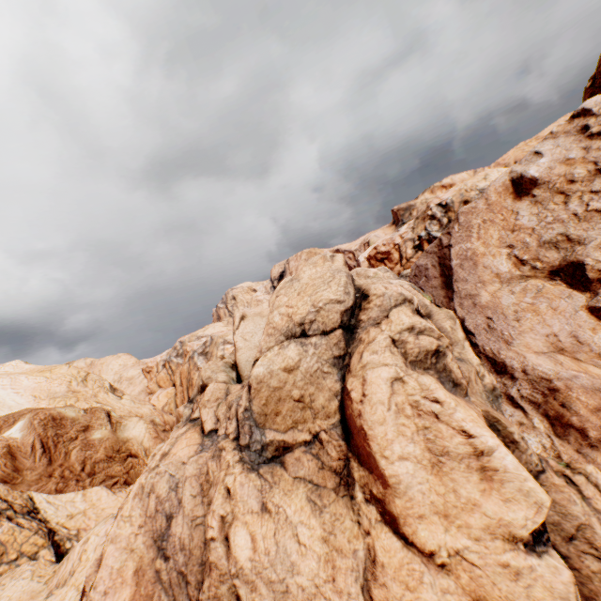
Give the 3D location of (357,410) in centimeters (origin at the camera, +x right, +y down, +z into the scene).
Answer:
(99, 191, 521)

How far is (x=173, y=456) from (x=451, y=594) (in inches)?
237

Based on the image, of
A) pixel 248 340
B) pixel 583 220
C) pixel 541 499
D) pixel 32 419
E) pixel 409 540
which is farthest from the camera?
pixel 32 419

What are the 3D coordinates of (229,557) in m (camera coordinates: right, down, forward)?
(-1.23, 4.47, 5.23)

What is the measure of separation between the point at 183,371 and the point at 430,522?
6050cm

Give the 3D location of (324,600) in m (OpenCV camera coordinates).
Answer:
(0.36, 4.49, 4.50)

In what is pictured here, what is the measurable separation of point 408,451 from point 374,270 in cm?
489

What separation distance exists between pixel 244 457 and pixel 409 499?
11.6ft

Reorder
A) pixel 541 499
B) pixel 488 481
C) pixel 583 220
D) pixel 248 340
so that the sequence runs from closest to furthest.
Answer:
pixel 541 499
pixel 488 481
pixel 583 220
pixel 248 340

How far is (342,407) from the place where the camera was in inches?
239

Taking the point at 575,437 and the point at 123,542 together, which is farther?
the point at 123,542

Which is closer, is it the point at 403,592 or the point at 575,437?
the point at 403,592

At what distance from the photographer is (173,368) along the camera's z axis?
217 feet

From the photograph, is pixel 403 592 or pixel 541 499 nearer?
pixel 541 499

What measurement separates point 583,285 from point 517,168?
317 cm

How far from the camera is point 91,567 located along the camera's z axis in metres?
5.97

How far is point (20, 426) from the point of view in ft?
81.7

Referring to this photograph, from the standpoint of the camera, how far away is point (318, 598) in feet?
14.9

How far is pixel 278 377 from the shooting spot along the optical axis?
6.53m

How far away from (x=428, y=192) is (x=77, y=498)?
284 feet

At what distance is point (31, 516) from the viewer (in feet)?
70.7

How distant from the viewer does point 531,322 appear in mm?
5977

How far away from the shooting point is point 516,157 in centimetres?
6450
